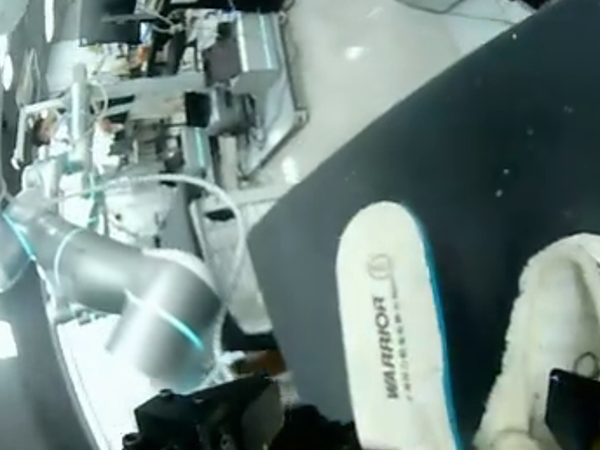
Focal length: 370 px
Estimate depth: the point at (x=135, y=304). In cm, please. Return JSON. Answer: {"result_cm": 34}
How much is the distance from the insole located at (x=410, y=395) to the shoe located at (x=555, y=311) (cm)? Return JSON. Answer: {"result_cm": 13}
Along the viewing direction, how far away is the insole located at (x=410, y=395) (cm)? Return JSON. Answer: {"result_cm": 15}
